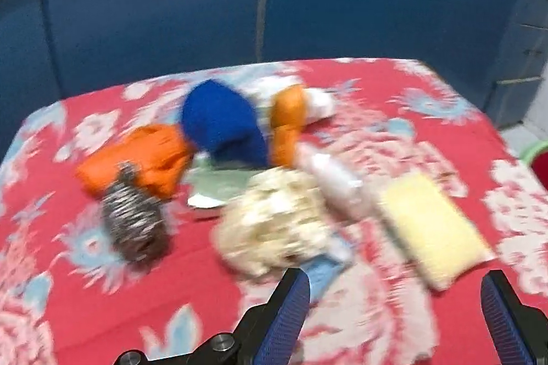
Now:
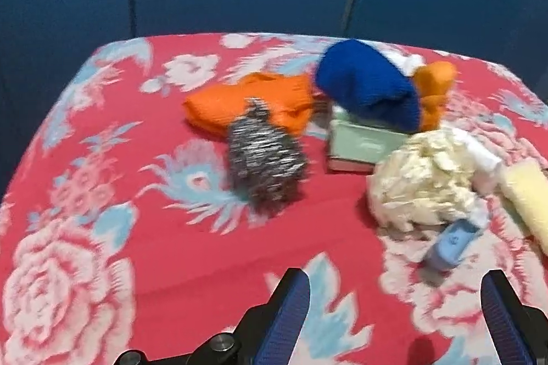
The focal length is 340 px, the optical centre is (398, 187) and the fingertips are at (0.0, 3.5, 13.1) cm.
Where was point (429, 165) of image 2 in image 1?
[264, 208]
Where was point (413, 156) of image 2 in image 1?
[247, 201]
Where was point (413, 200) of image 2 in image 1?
[258, 244]
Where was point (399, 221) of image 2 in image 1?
[248, 268]
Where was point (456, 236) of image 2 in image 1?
[319, 272]
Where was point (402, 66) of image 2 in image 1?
[263, 97]
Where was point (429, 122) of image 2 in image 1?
[280, 156]
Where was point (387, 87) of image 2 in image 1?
[229, 129]
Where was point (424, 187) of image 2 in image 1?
[265, 231]
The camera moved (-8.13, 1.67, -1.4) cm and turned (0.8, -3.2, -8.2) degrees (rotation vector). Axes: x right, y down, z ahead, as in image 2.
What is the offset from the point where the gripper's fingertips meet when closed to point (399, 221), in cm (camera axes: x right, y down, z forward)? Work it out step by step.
Same point in image 1: (248, 268)
Lens distortion: too large to triangulate
Estimated depth ≈ 19.3 cm
Right of the camera = (x − centre x) × depth ÷ focal length = (399 − 398) × 19.3 ÷ 340 = 0.1 cm
Down from the camera = (y − centre y) × depth ÷ focal length = (221 − 187) × 19.3 ÷ 340 = 1.9 cm
Offset = (right, down, depth) − fingertips = (0.1, 1.9, 19.3) − (0.0, 3.5, 13.1) = (0.1, -1.6, 6.2) cm
Between the fingers? no
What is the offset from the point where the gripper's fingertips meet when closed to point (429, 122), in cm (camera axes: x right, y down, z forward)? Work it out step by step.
Same point in image 1: (280, 156)
Lens distortion: small
Without the rotation = (280, 156) rotated by (-0.8, 3.2, 8.2) degrees = (306, 146)
Parallax in x = 306 − 429 = -123 px
Pixels from centre = 306 − 398 = -92 px
Depth = (focal length × move right − pixels from centre × move ahead) ÷ parallax = (340 × (-8.13) − (-92) × (-1.4)) ÷ (-123) = (-2764.2 − 128.8) ÷ (-123) = -2893 ÷ (-123) = 23.5 cm
Right of the camera = (x − centre x) × depth ÷ focal length = (429 − 398) × 23.5 ÷ 340 = 2.1 cm
Down from the camera = (y − centre y) × depth ÷ focal length = (122 − 187) × 23.5 ÷ 340 = -4.5 cm
Offset = (right, down, depth) − fingertips = (2.1, -4.5, 23.5) − (0.0, 3.5, 13.1) = (2.1, -8.0, 10.4) cm
Between the fingers? no
